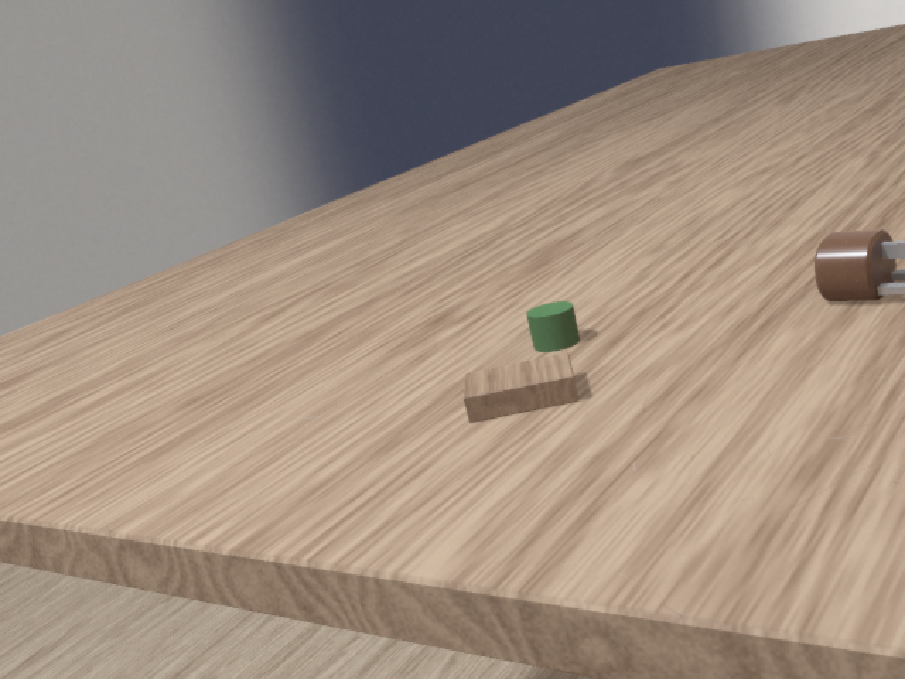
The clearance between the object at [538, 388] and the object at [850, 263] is 13.6 centimeters.
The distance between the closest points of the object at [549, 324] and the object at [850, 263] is 12.9 centimeters.
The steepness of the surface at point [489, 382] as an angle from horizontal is 0°.
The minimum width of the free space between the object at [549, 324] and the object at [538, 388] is 4.8 centimeters.
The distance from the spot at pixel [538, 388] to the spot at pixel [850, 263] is 17.5 centimeters.
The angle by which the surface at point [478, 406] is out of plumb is 0°.
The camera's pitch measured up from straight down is 74°.
